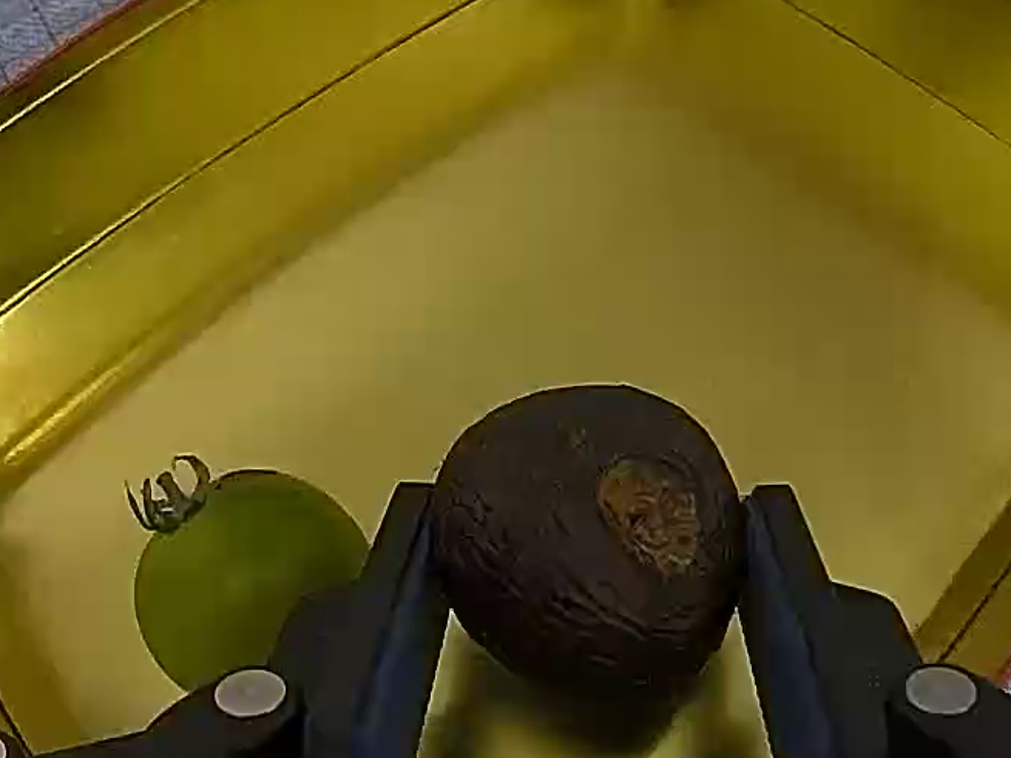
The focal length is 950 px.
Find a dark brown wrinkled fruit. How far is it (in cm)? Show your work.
Pixel: (584, 517)
Edges: (432, 544), (741, 544)
Size in the image = 741 − 432 = 309 px
Real size ≈ 3.6 cm
Depth = focal length × real size / size in the image = 950 × 3.6 / 309 = 11.1 cm
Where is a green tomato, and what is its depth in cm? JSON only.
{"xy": [232, 553], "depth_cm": 11.8}
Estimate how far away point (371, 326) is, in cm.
17.7
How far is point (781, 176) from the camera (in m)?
0.201
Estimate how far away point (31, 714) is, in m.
0.129
